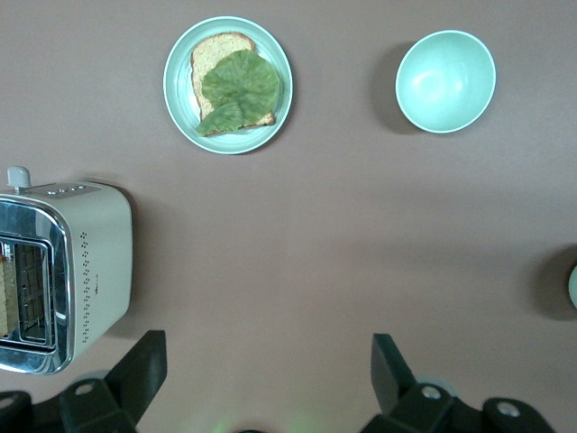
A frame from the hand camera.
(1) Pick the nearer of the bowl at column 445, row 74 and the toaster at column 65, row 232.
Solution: toaster
